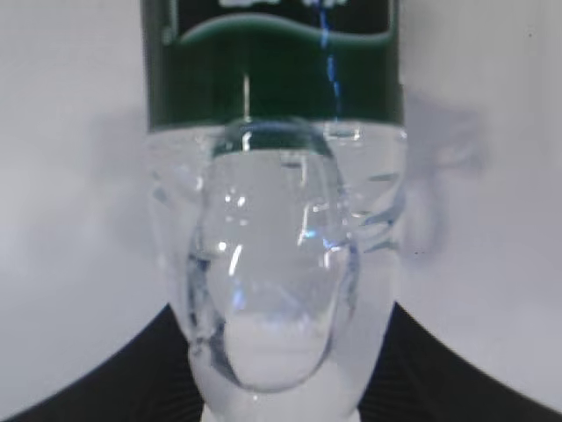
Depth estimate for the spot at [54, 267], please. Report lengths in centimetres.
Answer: 18 cm
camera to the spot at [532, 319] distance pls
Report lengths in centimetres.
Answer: 19 cm
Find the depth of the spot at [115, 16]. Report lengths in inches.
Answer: 7 in
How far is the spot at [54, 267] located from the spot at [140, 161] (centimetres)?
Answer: 6 cm
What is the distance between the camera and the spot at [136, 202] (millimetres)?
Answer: 178 mm
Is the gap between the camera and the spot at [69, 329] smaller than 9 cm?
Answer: no
